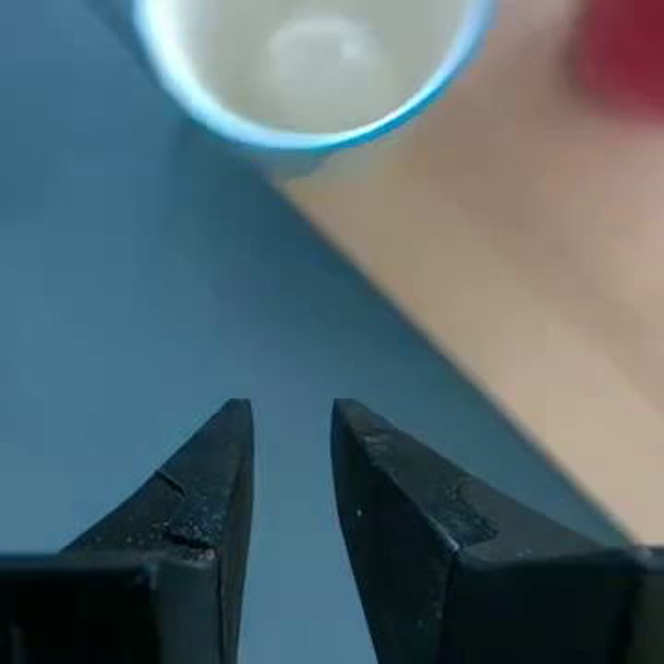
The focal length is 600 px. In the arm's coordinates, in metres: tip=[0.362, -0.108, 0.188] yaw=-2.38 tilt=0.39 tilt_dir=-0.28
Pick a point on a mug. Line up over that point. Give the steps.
Mug: pixel (301, 74)
Spot straight below the gripper: (348, 362)
Error right in the image ≈ -0.018 m
Error up in the image ≈ 0.125 m
Image right, in the arm's axes = (cos(yaw), sin(yaw)) = (cos(-2.38), sin(-2.38)) = (-0.724, -0.690)
Image up, in the arm's axes = (-sin(yaw), cos(yaw)) = (0.690, -0.724)
Move = error right · image right + error up · image up = -0.018 · (-0.724, -0.690) + 0.125 · (0.690, -0.724) = (0.099, -0.078) m
Goal = tip + move = (0.362, -0.108) + (0.099, -0.078) = (0.461, -0.186) m
Length of the move = √(0.099² + (-0.078)²) = 0.126 m
Lined up before the move (within 0.02 m)? 0.126 ≥ 0.02, so no
